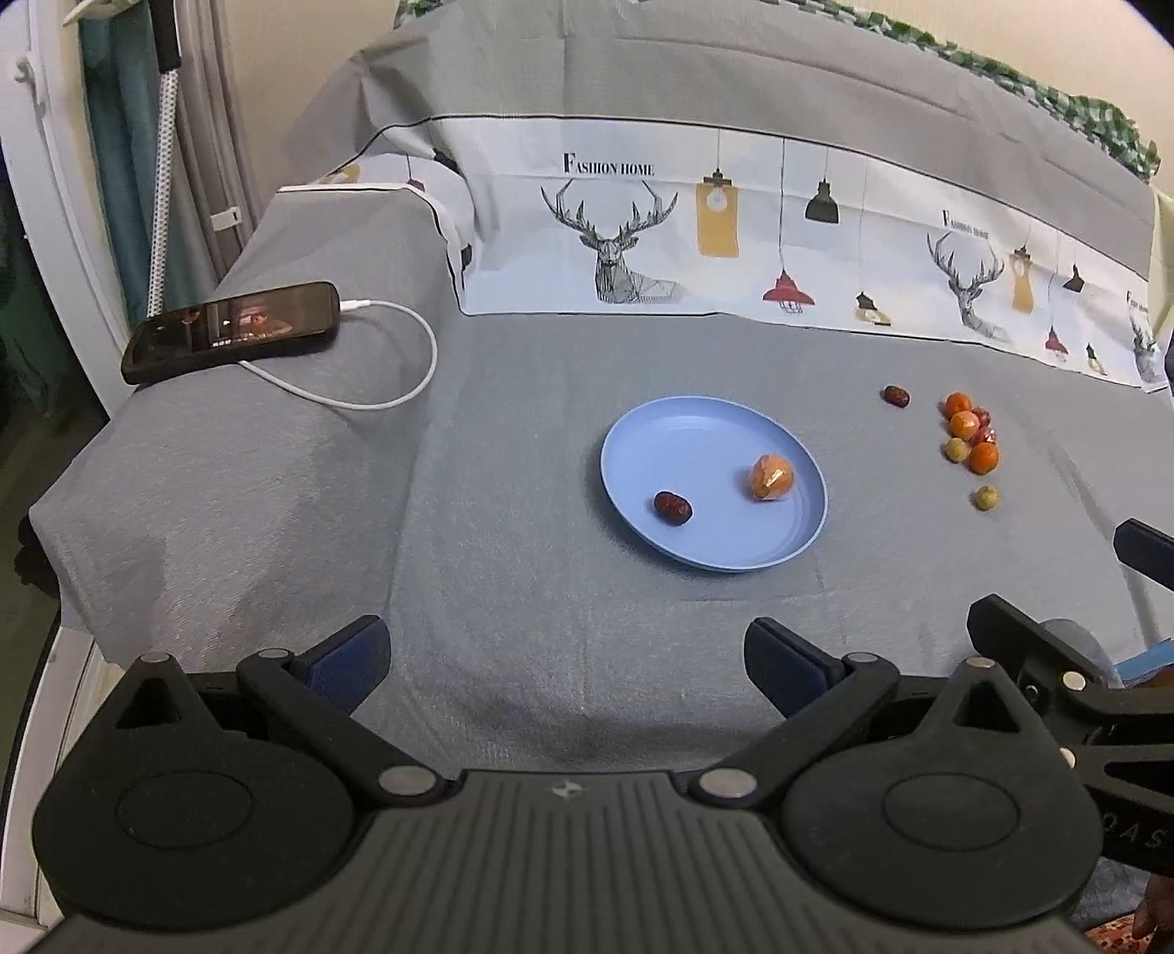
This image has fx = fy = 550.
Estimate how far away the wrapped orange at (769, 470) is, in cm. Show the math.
Real span ~ 3.8 cm
Edge pixels: (768, 454), (773, 500)
Span in the image = sqrt((773 - 768)**2 + (500 - 454)**2) = 46 px
Distance = focal length * real span / span in the image = 550 * 3.8 / 46 = 45.4 cm
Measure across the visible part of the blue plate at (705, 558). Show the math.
Real span ~ 19.9 cm
Edge pixels: (604, 441), (822, 528)
Span in the image = sqrt((822 - 604)**2 + (528 - 441)**2) = 235 px
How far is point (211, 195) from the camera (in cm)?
65.0
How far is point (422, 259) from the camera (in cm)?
48.0
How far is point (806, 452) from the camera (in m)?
0.463
